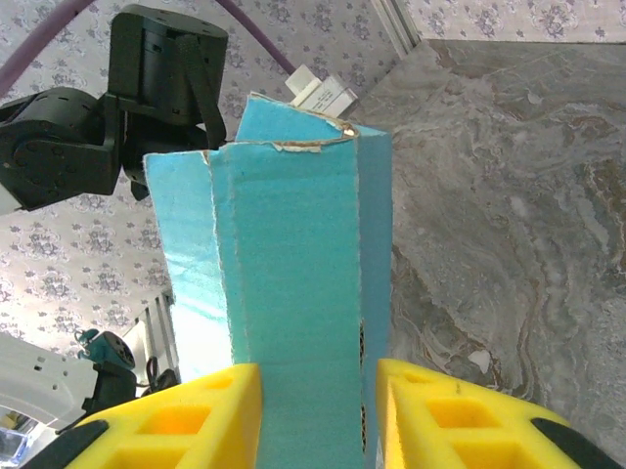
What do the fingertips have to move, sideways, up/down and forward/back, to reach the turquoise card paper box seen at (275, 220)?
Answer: Left 1.0 centimeters, up 3.9 centimeters, forward 0.8 centimeters.
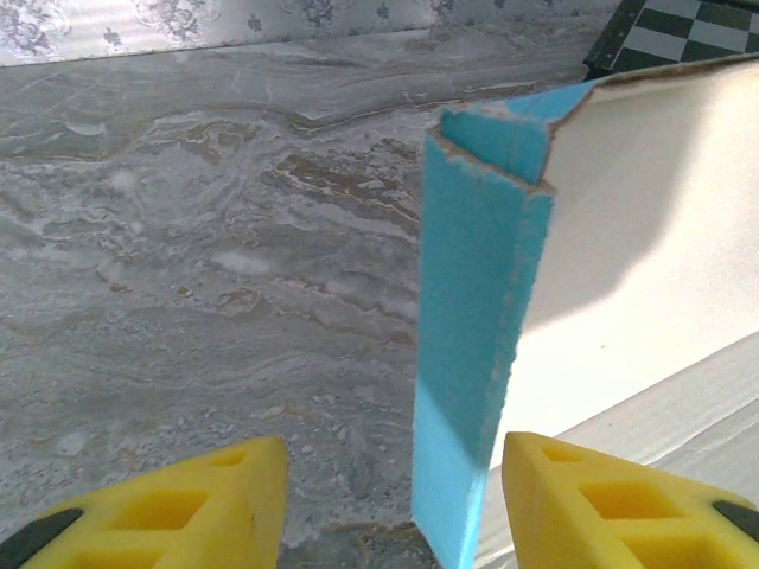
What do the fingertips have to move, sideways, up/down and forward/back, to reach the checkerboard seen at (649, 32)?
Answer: Right 19.8 centimeters, up 9.5 centimeters, forward 33.8 centimeters.
